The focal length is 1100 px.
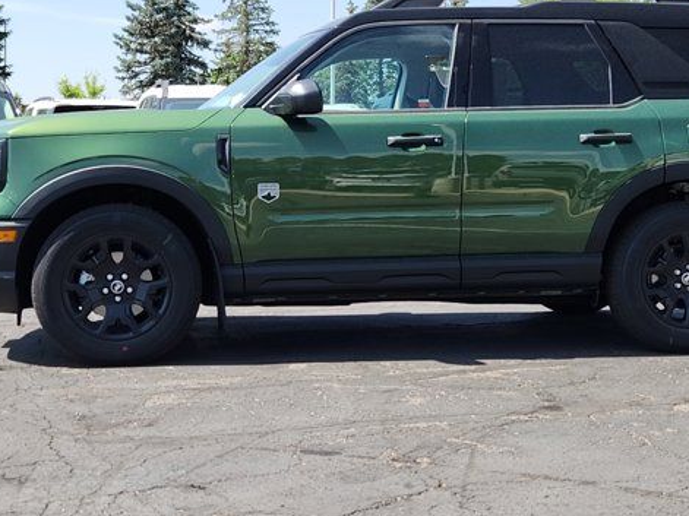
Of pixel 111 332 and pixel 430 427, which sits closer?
pixel 430 427

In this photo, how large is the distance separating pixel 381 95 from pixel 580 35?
3.99 ft

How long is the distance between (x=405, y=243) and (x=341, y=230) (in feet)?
1.19

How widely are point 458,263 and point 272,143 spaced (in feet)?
3.94

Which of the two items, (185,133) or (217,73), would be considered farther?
(217,73)

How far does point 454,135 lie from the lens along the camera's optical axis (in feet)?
19.4

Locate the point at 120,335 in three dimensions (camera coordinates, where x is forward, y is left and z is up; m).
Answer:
(5.84, 1.18, -0.41)

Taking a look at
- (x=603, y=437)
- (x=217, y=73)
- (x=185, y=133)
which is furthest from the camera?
(x=217, y=73)

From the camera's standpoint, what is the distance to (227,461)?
4122 mm

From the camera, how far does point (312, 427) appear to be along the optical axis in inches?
181

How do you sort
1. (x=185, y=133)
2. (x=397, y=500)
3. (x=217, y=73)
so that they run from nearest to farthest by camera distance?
(x=397, y=500)
(x=185, y=133)
(x=217, y=73)

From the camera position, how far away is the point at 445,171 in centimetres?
590

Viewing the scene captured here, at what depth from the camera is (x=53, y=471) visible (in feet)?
13.2

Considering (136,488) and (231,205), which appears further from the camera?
(231,205)

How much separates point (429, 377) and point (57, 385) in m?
1.84

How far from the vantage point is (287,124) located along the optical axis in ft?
19.2

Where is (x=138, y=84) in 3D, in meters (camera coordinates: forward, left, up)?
(76.04, 14.26, 12.04)

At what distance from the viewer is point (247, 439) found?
4424mm

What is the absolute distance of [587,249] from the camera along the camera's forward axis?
6.11 metres

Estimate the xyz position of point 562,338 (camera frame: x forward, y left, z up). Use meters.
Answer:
(6.81, -1.35, -0.50)

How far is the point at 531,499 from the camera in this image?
3.68 metres

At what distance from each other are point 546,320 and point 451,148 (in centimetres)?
210

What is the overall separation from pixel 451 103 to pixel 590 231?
105cm
